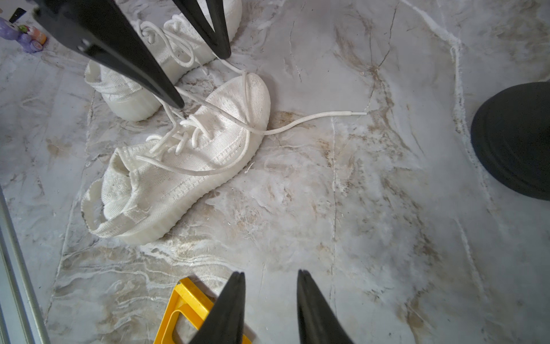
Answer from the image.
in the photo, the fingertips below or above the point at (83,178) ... Below.
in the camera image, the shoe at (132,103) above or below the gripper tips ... Above.
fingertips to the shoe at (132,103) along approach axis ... 20.3 cm.
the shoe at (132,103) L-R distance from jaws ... Left 18.7 cm.
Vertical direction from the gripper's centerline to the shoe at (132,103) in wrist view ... Up.
